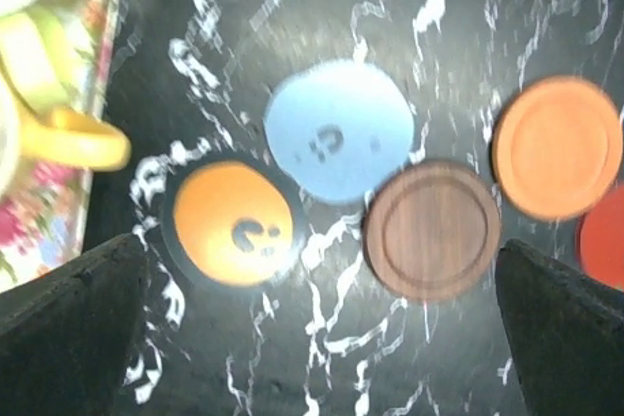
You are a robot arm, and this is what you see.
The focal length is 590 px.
### Current distance from fingertips to the dark wooden coaster at (433, 216), in mm? Number only.
228

### The orange-brown coaster at (557, 147), left of the hand or right of it?
right

### What's the along-axis gap between the gripper tips and the orange-brown coaster at (557, 147), in mm? Number only.
171

